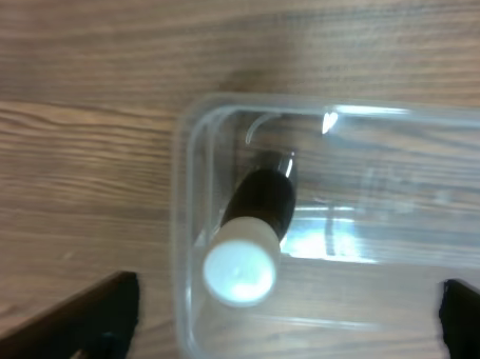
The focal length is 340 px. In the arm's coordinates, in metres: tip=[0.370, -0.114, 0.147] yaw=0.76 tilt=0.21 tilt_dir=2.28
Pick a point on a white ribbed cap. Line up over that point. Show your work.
White ribbed cap: pixel (243, 254)
Going straight down, the gripper lands at: (284, 167)
Offset right in the picture ~ -0.015 m
Offset up in the picture ~ -0.005 m
Picture right, in the arm's axes = (cos(yaw), sin(yaw)) = (cos(0.76), sin(0.76)) = (0.725, 0.689)
Picture up, in the arm's axes = (-sin(yaw), cos(yaw)) = (-0.689, 0.725)
Move = offset right * picture right + offset up * picture up = -0.015 * (0.725, 0.689) + (-0.005) * (-0.689, 0.725) = (-0.007, -0.014) m
Target = tip + move = (0.370, -0.114) + (-0.007, -0.014) = (0.363, -0.128) m
Length of the move = sqrt((-0.007)**2 + (-0.014)**2) = 0.016 m
Already lined up (within 0.02 m)? 0.016 < 0.02, so yes
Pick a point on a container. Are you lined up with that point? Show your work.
Container: pixel (471, 195)
Going straight down, the gripper lands at: (284, 167)
Offset right in the picture ~ 0.135 m
Offset up in the picture ~ -0.019 m
Picture right, in the arm's axes = (cos(yaw), sin(yaw)) = (cos(0.76), sin(0.76)) = (0.725, 0.689)
Picture up, in the arm's axes = (-sin(yaw), cos(yaw)) = (-0.689, 0.725)
Move = offset right * picture right + offset up * picture up = 0.135 * (0.725, 0.689) + (-0.019) * (-0.689, 0.725) = (0.111, 0.079) m
Target = tip + move = (0.370, -0.114) + (0.111, 0.079) = (0.481, -0.035) m
Length of the move = sqrt(0.111**2 + 0.079**2) = 0.136 m
Lined up (within 0.02 m)? 0.136 >= 0.02, so no
